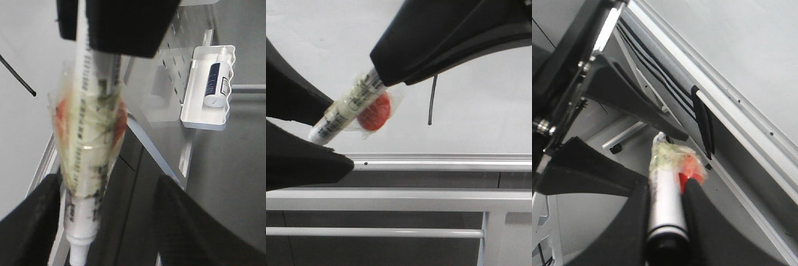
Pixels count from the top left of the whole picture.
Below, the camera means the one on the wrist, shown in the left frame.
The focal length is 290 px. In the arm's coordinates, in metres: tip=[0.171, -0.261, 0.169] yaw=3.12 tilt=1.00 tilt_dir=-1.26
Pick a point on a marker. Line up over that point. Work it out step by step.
Marker: at (88, 159)
Going straight down, the gripper lands at: (106, 195)
Error right in the image ~ 0.003 m
Error up in the image ~ 0.006 m
Image right, in the arm's axes = (cos(yaw), sin(yaw)) = (cos(3.12), sin(3.12)) = (-1.000, 0.022)
Image up, in the arm's axes = (-sin(yaw), cos(yaw)) = (-0.022, -1.000)
Move = error right * image right + error up * image up = 0.003 * (-1.000, 0.022) + 0.006 * (-0.022, -1.000) = (-0.003, -0.006) m
Target = tip + move = (0.171, -0.261) + (-0.003, -0.006) = (0.168, -0.267) m
Distance to move = sqrt((-0.003)**2 + (-0.006)**2) = 0.007 m
Lined up to begin with (within 0.02 m)? 0.007 < 0.02, so yes
